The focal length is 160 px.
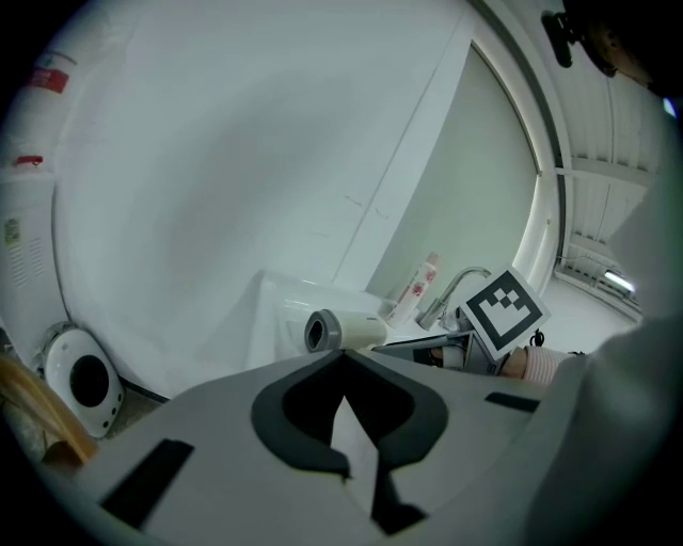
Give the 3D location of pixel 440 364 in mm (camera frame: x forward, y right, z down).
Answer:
(144, 107, 98)

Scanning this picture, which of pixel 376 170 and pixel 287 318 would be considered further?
pixel 376 170

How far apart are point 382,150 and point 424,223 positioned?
35.3 centimetres

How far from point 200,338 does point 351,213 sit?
1.609 ft

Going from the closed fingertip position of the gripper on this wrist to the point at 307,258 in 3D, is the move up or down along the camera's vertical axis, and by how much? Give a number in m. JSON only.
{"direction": "up", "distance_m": 0.085}

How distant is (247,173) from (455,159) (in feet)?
2.44

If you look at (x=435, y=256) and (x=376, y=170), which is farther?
(x=435, y=256)

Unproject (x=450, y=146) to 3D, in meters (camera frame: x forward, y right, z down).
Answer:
(0.469, 0.438, -0.507)

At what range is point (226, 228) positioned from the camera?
270 mm

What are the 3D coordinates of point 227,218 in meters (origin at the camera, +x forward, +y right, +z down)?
(0.264, -0.218, -0.107)

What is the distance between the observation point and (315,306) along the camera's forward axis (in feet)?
1.12

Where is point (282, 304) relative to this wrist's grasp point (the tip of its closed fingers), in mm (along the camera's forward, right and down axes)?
(189, -122, 7)

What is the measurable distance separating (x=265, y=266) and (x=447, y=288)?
525 mm

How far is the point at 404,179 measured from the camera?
0.34 metres

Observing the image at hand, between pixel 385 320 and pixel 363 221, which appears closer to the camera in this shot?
pixel 363 221

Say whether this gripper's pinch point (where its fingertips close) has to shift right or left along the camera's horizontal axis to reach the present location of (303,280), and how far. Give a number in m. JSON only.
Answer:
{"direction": "left", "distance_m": 0.087}

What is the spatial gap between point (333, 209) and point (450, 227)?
1.896 feet

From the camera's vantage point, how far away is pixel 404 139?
30.0 cm

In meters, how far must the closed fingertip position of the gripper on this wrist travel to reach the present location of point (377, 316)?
0.32

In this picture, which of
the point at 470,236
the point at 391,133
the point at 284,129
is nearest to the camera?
the point at 284,129

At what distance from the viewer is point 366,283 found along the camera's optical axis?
0.41 meters

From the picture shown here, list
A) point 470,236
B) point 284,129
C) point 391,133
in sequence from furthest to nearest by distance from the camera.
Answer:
point 470,236 > point 391,133 > point 284,129

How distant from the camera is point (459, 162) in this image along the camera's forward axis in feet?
1.66

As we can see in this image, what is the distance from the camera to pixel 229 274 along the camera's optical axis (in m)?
0.30

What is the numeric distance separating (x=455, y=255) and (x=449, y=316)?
12.12 inches

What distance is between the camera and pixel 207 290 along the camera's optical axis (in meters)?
0.30

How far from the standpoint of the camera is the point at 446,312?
0.58 meters
